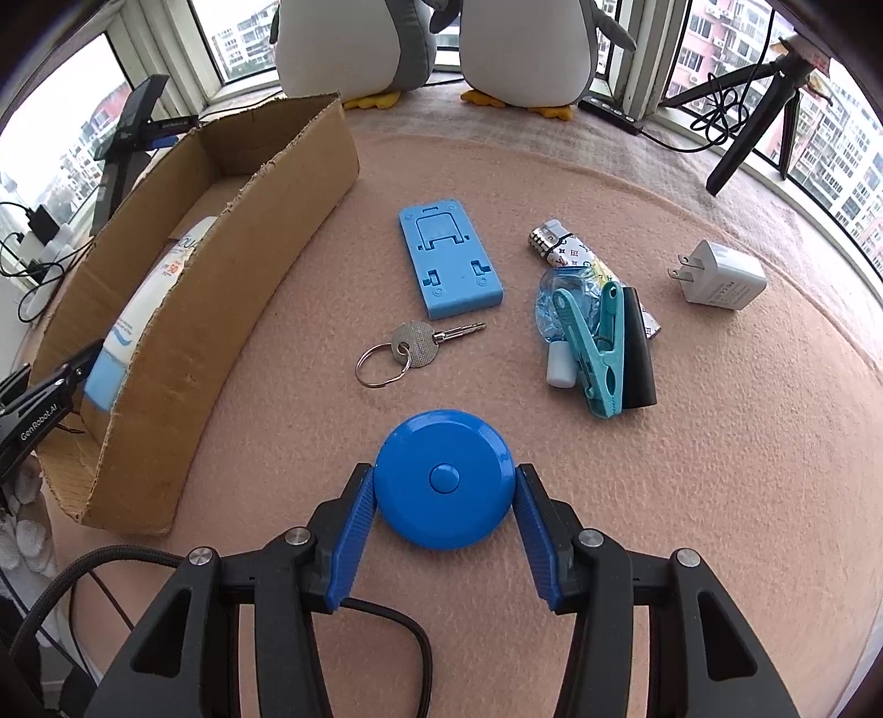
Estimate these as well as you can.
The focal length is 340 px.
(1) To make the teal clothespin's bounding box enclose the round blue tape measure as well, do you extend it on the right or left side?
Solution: left
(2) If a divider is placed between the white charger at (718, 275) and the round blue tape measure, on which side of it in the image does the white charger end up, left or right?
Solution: right
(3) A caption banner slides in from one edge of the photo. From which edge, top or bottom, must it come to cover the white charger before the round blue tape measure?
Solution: top
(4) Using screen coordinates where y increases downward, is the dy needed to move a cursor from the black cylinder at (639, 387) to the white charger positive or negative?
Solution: negative
